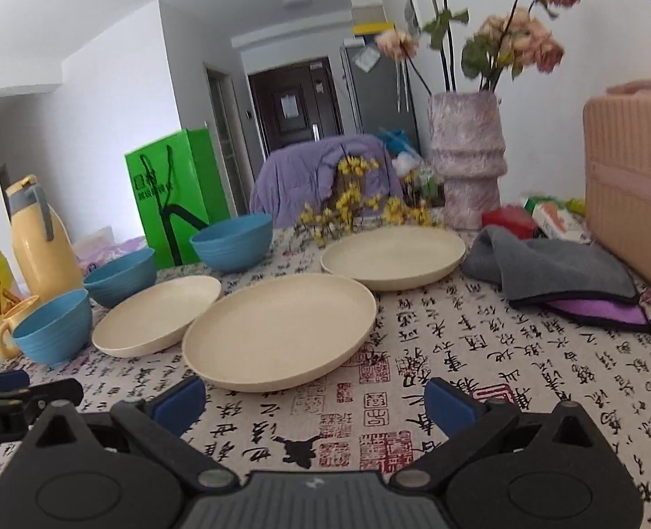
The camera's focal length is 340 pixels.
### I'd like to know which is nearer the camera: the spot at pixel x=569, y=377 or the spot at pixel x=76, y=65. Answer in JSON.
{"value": "spot at pixel x=569, y=377"}

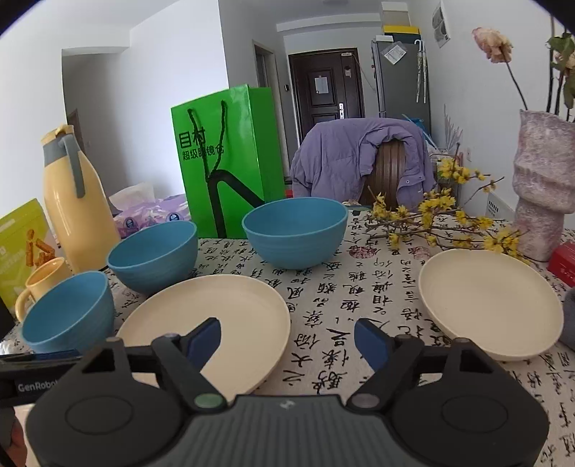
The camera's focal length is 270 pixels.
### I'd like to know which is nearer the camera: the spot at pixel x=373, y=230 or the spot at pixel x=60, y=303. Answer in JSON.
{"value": "spot at pixel x=60, y=303"}

